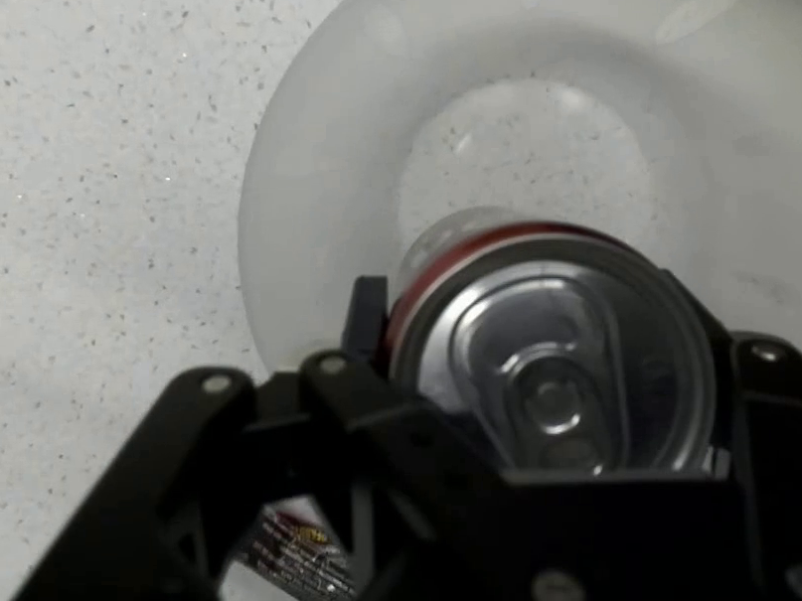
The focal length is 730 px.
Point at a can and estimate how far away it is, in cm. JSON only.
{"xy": [546, 334], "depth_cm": 13.8}
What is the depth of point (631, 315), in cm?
13.9
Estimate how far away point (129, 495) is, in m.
0.092
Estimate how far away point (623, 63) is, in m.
0.288
